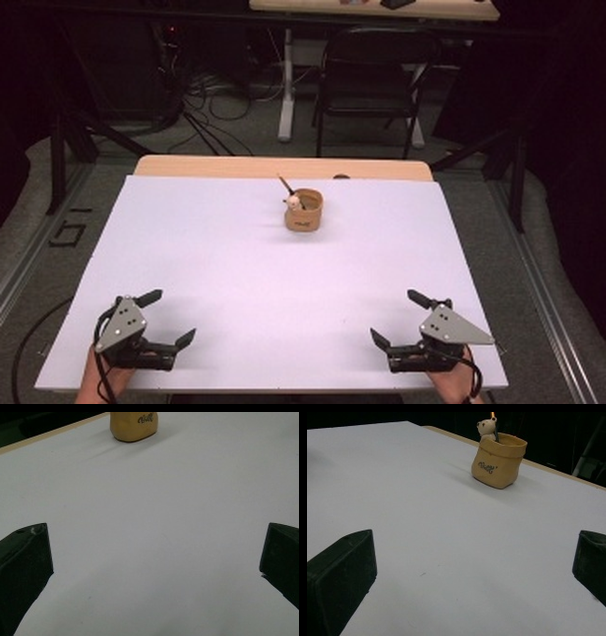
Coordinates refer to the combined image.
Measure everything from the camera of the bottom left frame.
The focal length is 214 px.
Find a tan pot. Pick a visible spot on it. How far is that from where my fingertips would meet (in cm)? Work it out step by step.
Where the fingertips would meet: at (160, 533), depth ~ 11.2 cm
Tan pot: at (134, 427), depth ~ 34.2 cm
Ahead = object depth - fingertip depth = 34.2 - 11.2 = 23.0 cm
Right of the fingertips ~ -2.2 cm
Down from the fingertips ~ -16.7 cm
Straight-line distance = sqrt(ahead**2 + right**2 + down**2) = sqrt(23.0**2 + (-2.2)**2 + (-16.7)**2) = 28.5 cm
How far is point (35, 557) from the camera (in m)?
0.080
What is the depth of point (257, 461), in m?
0.284
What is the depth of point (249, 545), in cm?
18.1
